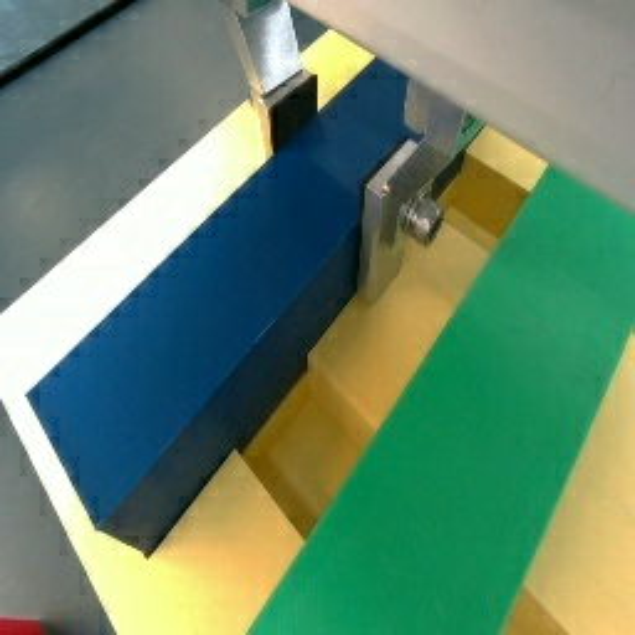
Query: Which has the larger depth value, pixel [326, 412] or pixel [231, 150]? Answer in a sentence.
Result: That would be pixel [231, 150].
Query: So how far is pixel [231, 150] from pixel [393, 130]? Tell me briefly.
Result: 7.5 cm or so.
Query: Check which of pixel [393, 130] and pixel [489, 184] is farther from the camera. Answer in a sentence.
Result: Pixel [489, 184] is further.
